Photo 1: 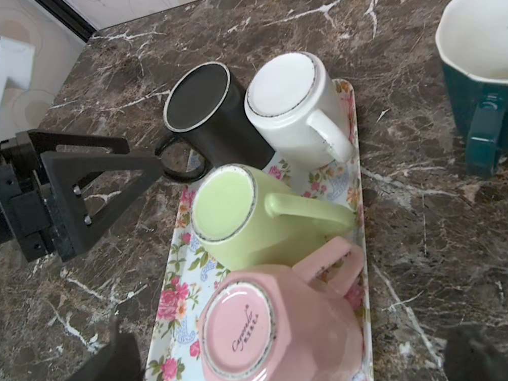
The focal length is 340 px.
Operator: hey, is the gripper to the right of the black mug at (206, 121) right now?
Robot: yes
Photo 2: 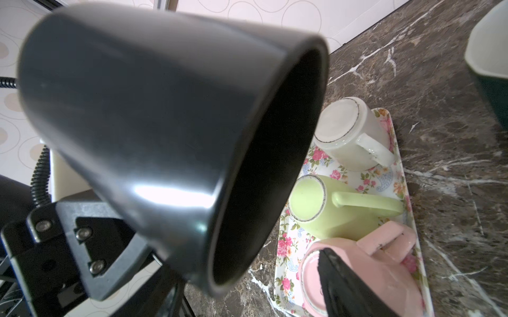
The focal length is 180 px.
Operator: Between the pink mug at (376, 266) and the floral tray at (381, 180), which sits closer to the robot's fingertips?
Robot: the pink mug
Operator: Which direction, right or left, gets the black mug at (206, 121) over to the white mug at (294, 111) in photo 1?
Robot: right
